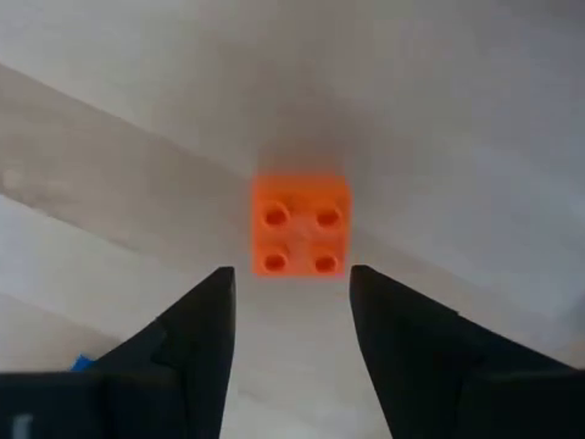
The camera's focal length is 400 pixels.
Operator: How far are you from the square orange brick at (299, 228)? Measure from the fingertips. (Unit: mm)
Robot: 27
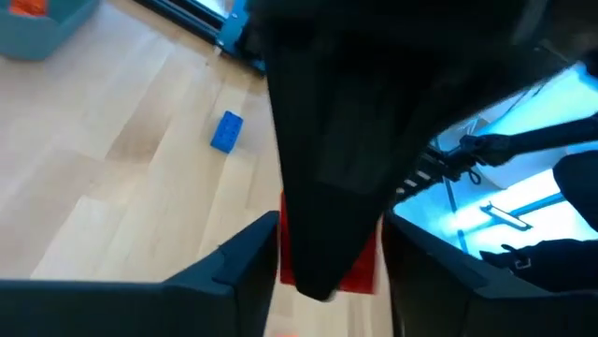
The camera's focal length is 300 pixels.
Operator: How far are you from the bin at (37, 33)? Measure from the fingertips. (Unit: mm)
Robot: 426
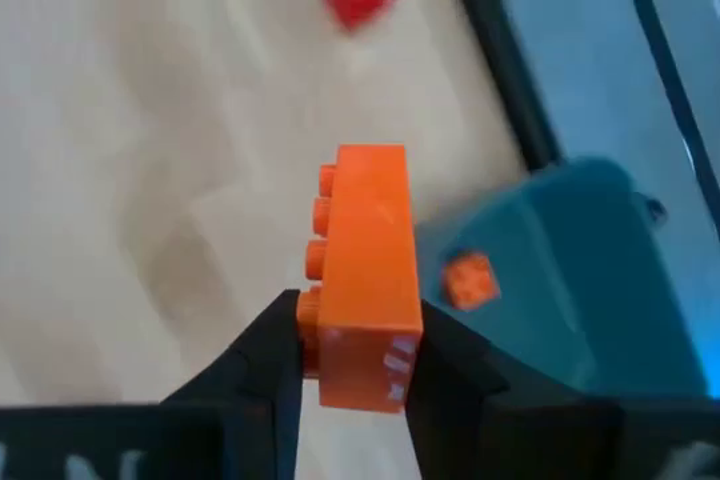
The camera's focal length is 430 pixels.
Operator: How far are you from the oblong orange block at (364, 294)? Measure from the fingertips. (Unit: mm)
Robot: 30
